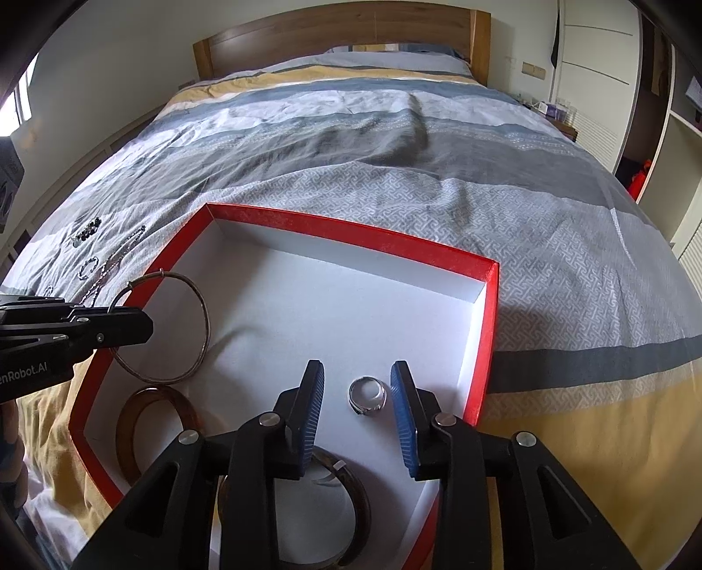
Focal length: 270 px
Camera distance of point column 331, row 145?
0.301 meters
I'd like to know the distance between point column 331, row 145 and point column 379, row 236.
0.227 meters
Is point column 356, row 151 nearer to the camera than point column 435, row 427, or the other way round?
point column 435, row 427
Estimate how far from the lens point column 312, row 81 is.
0.823 meters
